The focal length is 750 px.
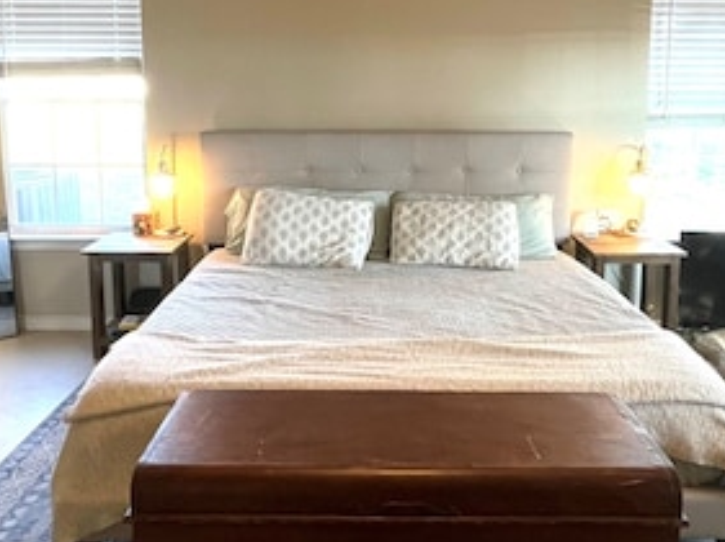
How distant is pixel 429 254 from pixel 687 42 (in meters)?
1.92

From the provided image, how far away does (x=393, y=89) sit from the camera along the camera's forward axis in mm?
4028

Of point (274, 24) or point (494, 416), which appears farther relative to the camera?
point (274, 24)

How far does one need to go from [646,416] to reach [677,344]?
1.50 feet

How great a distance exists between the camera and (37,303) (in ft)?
14.5

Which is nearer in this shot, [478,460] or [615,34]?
[478,460]

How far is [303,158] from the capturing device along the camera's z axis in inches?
156

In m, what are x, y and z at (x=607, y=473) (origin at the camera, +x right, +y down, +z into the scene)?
(0.53, 0.42, 1.63)

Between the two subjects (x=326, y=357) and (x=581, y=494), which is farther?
(x=326, y=357)

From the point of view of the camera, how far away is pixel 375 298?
9.79 feet

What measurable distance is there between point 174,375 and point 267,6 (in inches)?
97.5

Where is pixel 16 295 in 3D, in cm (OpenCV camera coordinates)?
(-196, 11, 436)

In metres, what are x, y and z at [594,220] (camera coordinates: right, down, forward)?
(1.28, -0.29, 4.03)

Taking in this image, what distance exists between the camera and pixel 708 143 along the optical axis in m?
4.08

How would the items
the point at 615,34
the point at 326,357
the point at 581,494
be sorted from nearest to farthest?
the point at 581,494 < the point at 326,357 < the point at 615,34

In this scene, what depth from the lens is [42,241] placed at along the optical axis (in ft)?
14.2

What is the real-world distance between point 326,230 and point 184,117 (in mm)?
1203

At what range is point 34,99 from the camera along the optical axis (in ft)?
13.7

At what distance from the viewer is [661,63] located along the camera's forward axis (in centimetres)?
396

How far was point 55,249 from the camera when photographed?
4.33m

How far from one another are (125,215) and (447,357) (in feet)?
8.83

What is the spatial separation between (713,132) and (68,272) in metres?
3.74

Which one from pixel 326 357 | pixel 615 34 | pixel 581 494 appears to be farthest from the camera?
pixel 615 34
